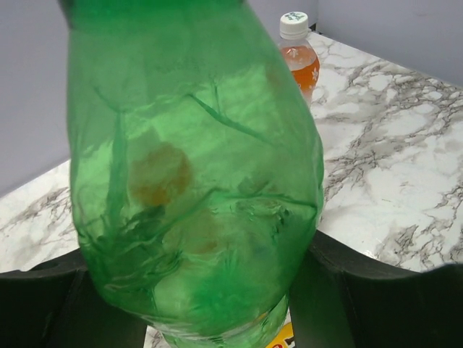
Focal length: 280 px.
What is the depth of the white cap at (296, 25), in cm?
30.0
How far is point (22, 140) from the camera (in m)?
0.501
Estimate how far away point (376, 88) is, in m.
0.544
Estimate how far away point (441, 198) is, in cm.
38.5
